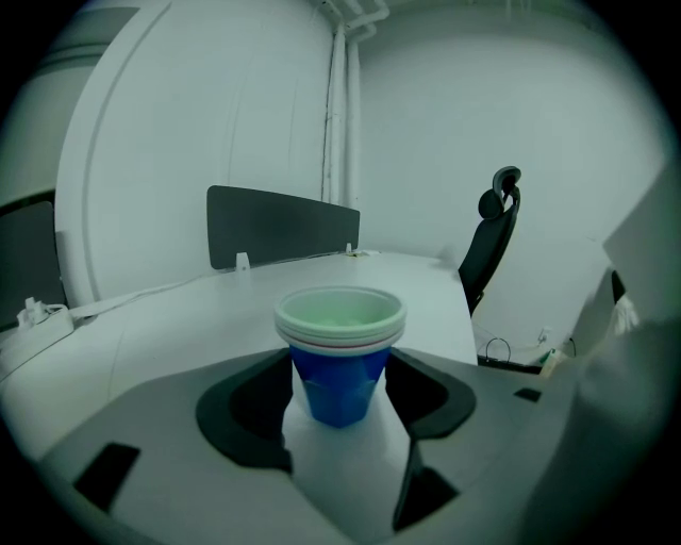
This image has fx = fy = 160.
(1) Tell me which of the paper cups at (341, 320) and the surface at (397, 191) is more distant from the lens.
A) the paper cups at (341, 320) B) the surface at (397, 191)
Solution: B) the surface at (397, 191)
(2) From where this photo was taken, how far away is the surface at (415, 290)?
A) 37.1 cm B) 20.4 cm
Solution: A) 37.1 cm
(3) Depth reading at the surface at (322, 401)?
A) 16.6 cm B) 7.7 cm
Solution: B) 7.7 cm
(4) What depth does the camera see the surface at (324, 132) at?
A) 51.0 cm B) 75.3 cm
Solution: B) 75.3 cm
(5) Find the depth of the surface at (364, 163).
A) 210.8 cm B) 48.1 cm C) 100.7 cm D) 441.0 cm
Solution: C) 100.7 cm
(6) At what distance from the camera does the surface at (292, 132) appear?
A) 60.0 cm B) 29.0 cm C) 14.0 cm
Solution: A) 60.0 cm
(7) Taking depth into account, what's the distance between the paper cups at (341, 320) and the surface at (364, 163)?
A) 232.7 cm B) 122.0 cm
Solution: B) 122.0 cm
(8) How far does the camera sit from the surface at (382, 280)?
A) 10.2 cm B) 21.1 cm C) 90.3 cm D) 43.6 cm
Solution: D) 43.6 cm
